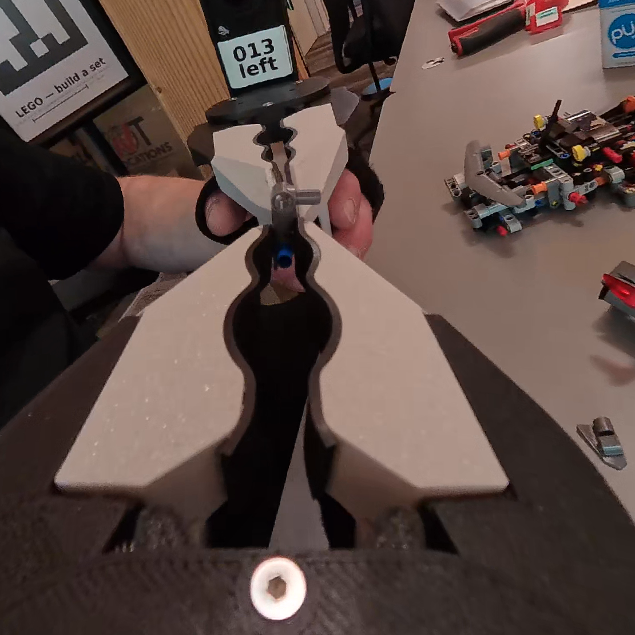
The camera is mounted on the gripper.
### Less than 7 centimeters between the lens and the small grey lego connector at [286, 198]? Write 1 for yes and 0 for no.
0

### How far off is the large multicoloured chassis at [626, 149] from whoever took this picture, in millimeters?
Close to 334 millimeters.

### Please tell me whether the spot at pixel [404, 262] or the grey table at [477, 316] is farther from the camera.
Looks like the spot at pixel [404, 262].

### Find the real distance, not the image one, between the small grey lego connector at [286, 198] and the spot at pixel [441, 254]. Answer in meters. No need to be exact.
I'd say 0.26 meters.

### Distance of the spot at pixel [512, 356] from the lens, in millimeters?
Estimated at 290 millimeters.

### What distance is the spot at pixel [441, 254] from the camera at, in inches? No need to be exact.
Close to 15 inches.

